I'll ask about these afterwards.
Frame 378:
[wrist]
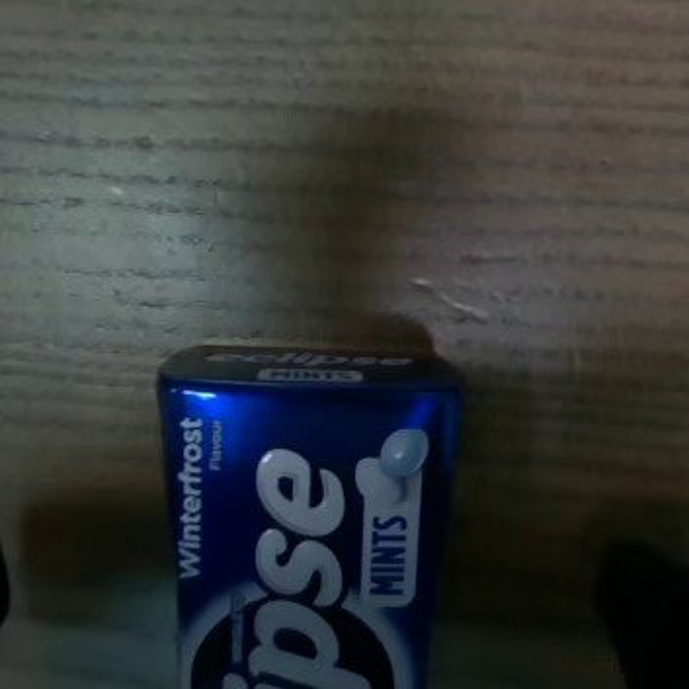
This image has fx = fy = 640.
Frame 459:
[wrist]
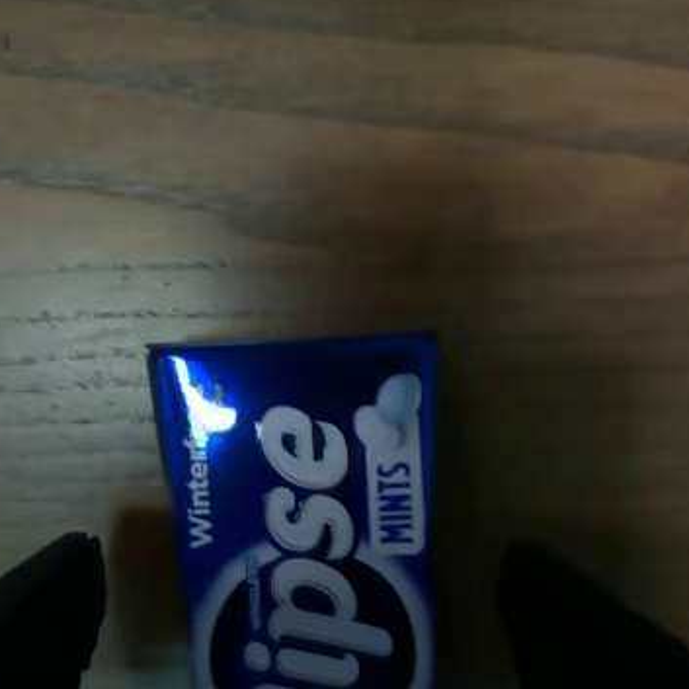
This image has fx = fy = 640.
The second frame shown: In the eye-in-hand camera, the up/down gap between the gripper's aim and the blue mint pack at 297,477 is 0.021 m up.
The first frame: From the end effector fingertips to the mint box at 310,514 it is 0.023 m.
